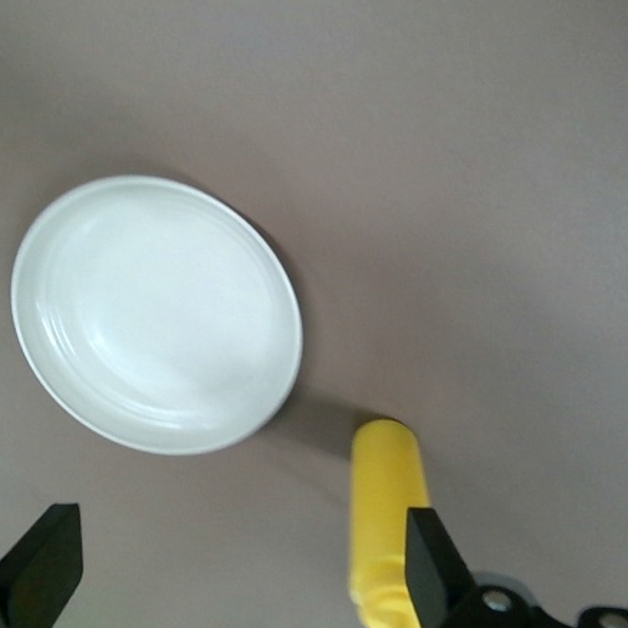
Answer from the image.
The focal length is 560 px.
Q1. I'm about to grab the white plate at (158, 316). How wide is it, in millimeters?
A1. About 200 millimeters.

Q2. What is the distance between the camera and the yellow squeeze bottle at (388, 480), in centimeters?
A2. Somewhere near 35 centimeters.

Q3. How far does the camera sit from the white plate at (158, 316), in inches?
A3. It's about 15 inches away.

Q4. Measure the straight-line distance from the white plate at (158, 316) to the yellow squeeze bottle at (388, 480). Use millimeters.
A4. Just about 189 millimeters.

